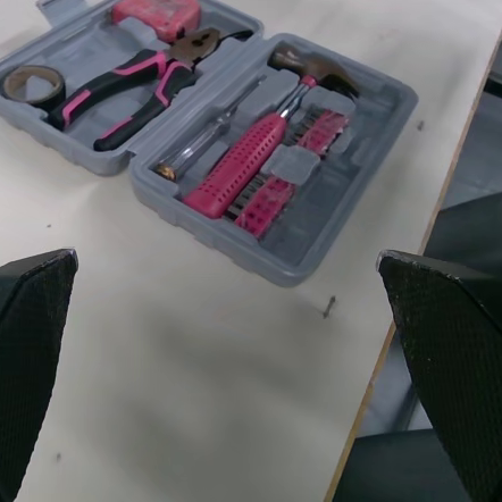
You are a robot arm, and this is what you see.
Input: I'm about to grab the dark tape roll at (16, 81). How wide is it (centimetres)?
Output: Approximately 4.3cm.
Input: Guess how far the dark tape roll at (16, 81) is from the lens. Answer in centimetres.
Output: Approximately 30.1cm.
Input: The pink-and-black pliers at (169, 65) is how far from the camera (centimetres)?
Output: Approximately 31.6cm.
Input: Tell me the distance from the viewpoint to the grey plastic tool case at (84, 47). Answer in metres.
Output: Approximately 0.329m.
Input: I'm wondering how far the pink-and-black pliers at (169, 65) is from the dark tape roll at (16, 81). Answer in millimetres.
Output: Approximately 106mm.
